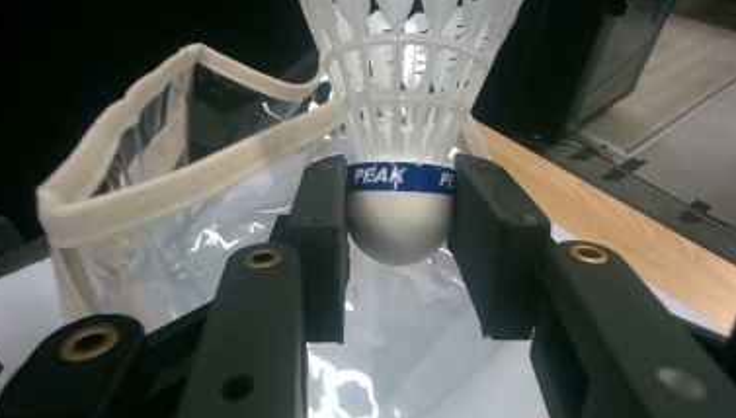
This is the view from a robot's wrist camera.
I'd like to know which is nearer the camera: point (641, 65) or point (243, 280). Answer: point (243, 280)
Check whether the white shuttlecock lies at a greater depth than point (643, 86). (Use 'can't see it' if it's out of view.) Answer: No.
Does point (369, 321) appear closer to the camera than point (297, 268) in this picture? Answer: No.
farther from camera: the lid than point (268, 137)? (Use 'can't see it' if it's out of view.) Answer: can't see it
